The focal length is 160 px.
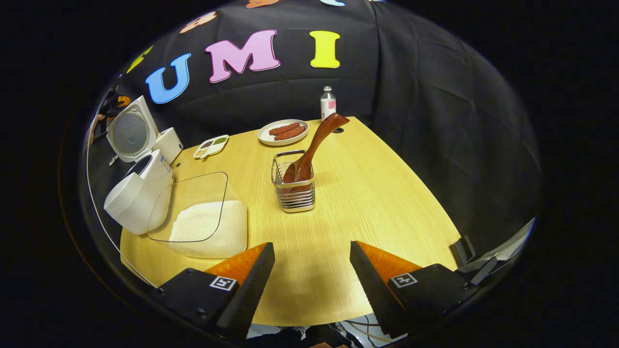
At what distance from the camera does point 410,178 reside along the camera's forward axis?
358 mm

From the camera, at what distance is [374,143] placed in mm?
494

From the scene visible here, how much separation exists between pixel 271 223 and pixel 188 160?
22.15 inches

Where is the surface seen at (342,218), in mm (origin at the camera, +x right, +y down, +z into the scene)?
(64, 91, 295)

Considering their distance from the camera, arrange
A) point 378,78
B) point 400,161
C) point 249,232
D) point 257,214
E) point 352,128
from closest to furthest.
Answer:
point 249,232 < point 257,214 < point 400,161 < point 352,128 < point 378,78

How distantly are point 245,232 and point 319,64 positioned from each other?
33.68 inches

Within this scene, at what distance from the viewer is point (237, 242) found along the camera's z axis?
0.725 feet

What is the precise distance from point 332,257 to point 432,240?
212 mm

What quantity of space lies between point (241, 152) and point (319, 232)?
0.428 meters

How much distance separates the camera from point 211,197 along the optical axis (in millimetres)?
311

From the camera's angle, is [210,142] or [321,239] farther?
[210,142]

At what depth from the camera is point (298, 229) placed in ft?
0.932

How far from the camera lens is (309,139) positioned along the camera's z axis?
542 mm

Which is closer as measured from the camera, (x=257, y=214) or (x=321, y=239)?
(x=321, y=239)

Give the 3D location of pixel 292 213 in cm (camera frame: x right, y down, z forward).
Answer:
(-3.6, 8.4, 31.3)

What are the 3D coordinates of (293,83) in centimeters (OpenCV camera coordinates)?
(-8.5, -53.5, 64.1)

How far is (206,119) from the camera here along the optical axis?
0.633 meters

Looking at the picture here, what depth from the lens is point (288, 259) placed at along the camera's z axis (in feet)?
0.781

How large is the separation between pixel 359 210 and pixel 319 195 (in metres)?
0.096

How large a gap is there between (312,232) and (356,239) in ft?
0.276

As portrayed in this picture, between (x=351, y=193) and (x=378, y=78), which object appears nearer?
(x=351, y=193)

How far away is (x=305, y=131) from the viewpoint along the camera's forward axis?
1.821ft

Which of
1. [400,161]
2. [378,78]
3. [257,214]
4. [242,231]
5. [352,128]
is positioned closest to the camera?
[242,231]
